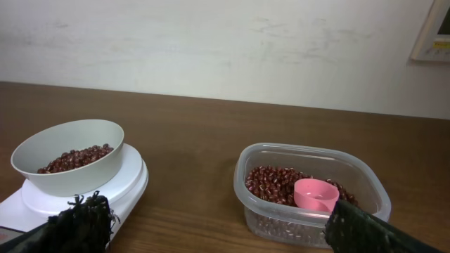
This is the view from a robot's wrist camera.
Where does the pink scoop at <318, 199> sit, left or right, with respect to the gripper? Easy: right.
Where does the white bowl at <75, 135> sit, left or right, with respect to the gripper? Easy: left.
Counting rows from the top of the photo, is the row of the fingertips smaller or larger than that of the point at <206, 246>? The row number is smaller for the fingertips.
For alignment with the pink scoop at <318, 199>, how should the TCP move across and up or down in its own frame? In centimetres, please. It's 9.6 centimetres right and 9.2 centimetres down in the gripper's frame.
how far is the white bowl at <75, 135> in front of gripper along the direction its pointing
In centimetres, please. About 22.1 centimetres, forward only.
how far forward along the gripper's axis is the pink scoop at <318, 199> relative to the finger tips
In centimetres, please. It's 10.8 centimetres.
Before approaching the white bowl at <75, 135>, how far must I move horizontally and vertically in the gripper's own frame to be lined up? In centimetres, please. The sideways and vertical offset from the gripper's axis to the white bowl at <75, 135> is 21.7 centimetres left and 7.9 centimetres down.
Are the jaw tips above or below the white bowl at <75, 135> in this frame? The jaw tips appear below the white bowl at <75, 135> in the frame.
